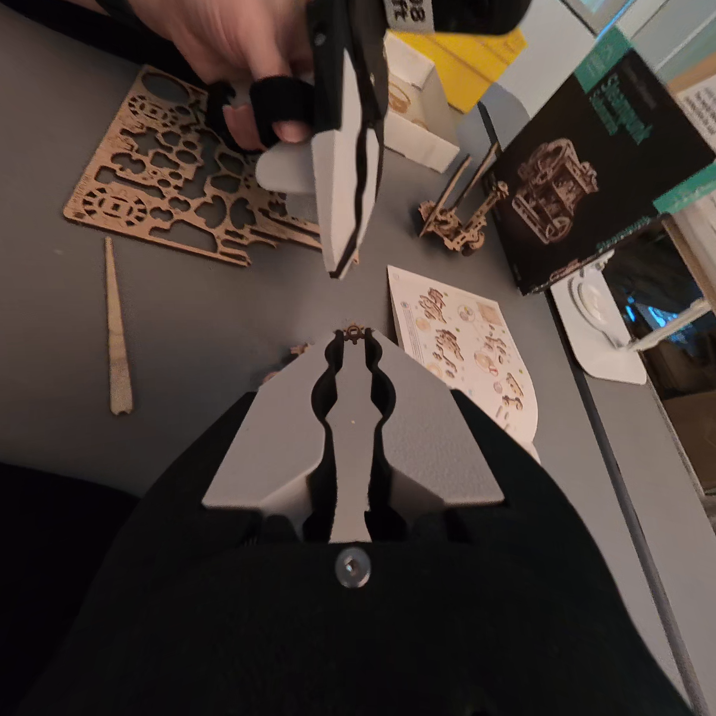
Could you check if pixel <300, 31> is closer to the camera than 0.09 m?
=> no
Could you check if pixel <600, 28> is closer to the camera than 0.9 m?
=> no
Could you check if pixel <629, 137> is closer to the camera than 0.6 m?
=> yes
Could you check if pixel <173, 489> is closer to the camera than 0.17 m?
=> yes
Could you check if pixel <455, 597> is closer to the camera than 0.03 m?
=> no
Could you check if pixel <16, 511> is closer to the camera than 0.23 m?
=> yes
